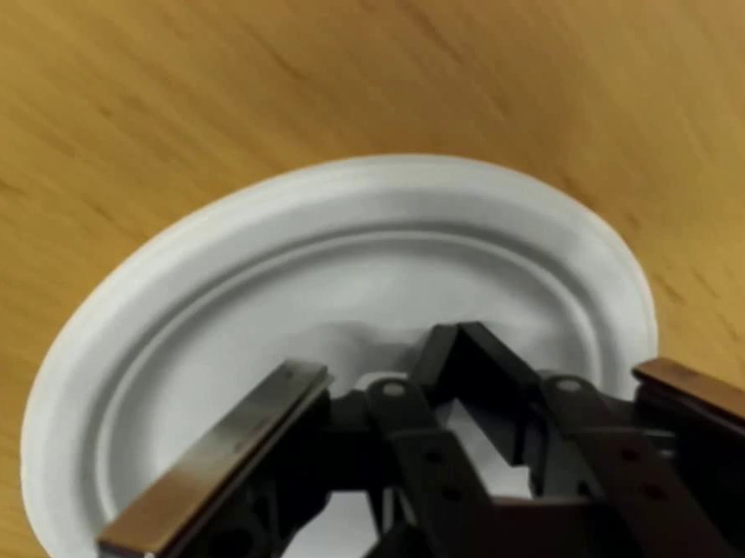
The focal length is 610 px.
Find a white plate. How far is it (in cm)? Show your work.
Position in the image: (360, 251)
Edge pixels: (21, 449), (607, 226)
Apparent span = √((607 - 21)² + (449 - 226)²) = 627 px
Physical span ≈ 15.2 cm
Distance = focal length × physical span / apparent span = 610 × 15.2 / 627 = 14.8 cm
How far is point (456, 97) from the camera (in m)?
0.14
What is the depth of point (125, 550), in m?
0.08
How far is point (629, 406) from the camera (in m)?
0.13
